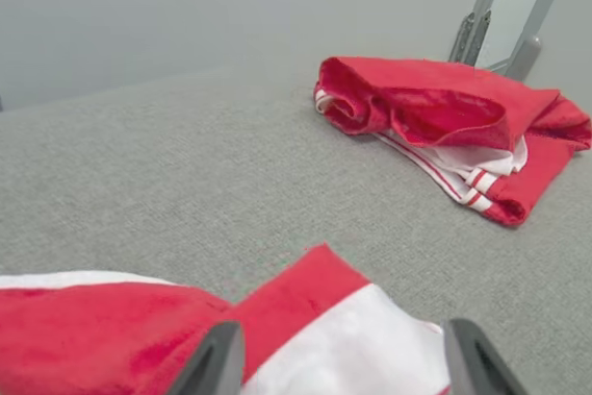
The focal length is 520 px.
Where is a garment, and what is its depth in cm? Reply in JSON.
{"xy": [488, 132], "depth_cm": 34.8}
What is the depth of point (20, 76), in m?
0.570
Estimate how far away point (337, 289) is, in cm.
14.6
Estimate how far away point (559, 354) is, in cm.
28.1
